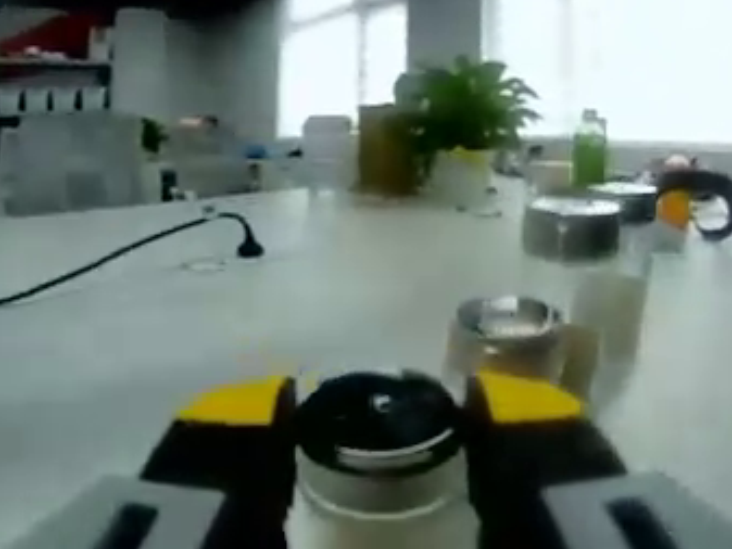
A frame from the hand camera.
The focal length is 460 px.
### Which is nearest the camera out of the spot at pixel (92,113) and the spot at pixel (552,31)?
The spot at pixel (92,113).

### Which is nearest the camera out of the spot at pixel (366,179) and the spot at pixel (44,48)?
The spot at pixel (366,179).

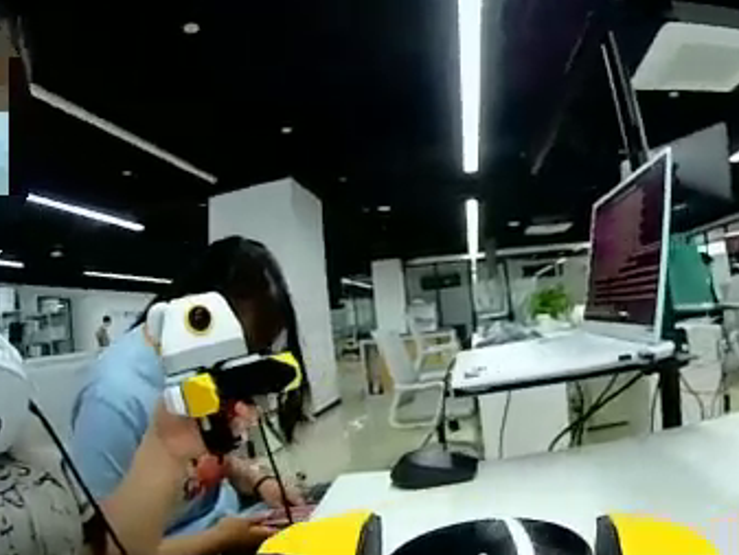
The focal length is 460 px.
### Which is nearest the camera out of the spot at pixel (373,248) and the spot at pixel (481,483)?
The spot at pixel (481,483).

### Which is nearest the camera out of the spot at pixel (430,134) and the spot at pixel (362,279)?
The spot at pixel (430,134).

